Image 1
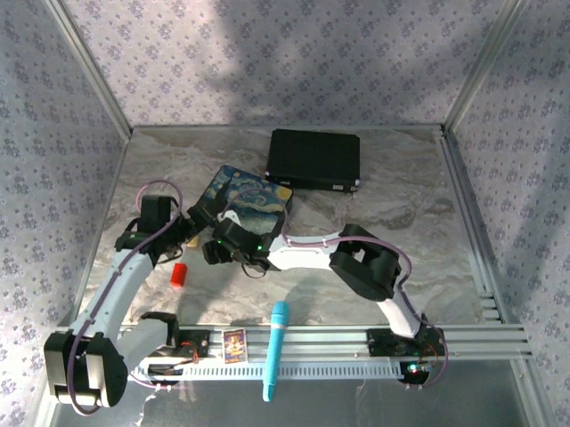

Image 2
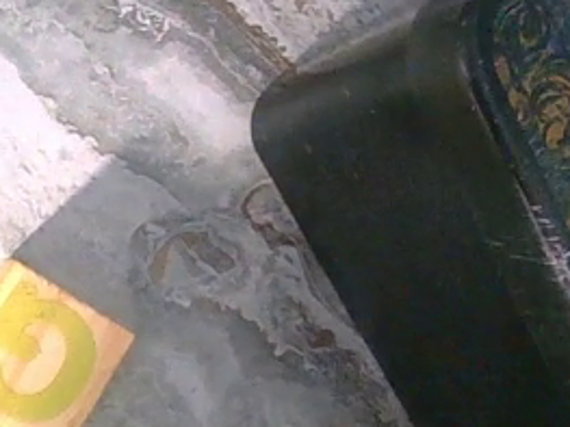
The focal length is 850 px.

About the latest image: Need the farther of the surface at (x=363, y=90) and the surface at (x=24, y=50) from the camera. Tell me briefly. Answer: My answer is the surface at (x=24, y=50).
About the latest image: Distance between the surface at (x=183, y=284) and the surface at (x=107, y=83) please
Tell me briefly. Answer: Close to 1.9 inches.
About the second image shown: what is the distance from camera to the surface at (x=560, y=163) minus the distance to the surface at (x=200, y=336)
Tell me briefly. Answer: Around -2.4 inches, I think.
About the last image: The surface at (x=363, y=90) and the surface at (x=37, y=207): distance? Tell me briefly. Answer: About 3.0 inches, straight-line.
